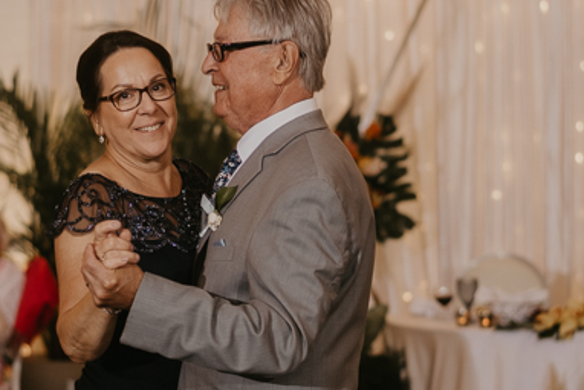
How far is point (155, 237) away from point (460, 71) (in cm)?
491

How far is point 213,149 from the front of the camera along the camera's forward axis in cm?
575

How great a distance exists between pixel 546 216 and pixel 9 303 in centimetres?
323

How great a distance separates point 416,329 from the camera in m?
4.82

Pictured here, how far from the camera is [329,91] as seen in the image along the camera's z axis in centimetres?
677

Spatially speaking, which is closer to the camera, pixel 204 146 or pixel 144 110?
pixel 144 110

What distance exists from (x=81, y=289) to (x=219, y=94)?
1.39 ft

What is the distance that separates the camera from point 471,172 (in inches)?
263

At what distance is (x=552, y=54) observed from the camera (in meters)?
6.62

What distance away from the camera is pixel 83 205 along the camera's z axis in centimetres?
194

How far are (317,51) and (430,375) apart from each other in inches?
125

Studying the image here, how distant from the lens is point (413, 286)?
22.0ft

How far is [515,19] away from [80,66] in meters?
4.91

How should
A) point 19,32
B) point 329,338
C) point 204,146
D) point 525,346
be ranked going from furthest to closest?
point 19,32 → point 204,146 → point 525,346 → point 329,338

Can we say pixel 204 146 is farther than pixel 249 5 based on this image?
Yes

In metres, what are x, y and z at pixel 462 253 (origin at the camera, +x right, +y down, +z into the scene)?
(1.02, 0.35, 6.67)

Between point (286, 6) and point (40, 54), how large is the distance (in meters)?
5.29

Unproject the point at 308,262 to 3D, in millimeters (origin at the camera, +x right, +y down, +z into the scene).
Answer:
(23, 100, 1620)

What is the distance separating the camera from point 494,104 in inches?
262

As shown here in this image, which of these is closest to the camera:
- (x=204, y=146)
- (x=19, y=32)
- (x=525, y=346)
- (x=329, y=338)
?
(x=329, y=338)

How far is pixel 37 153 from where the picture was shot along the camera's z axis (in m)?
6.10

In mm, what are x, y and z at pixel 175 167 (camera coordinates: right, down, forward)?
(-244, -57, 2247)
